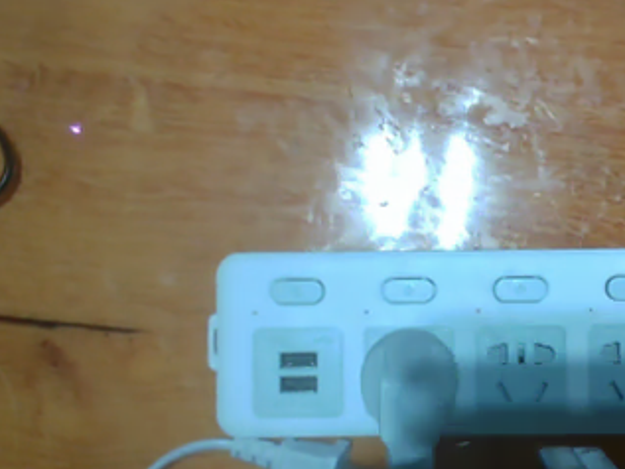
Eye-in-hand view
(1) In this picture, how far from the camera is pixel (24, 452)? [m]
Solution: 0.381 m
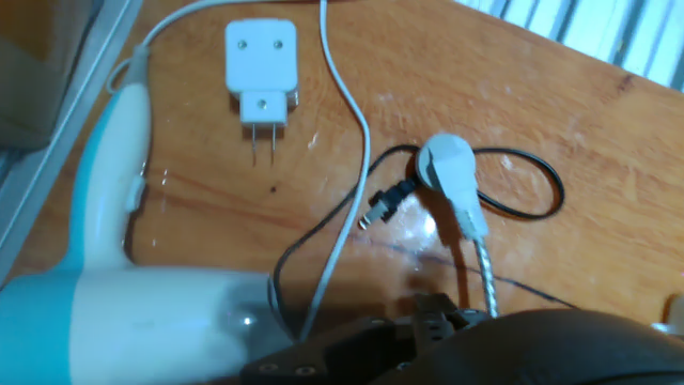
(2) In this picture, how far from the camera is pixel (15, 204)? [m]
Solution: 0.332 m
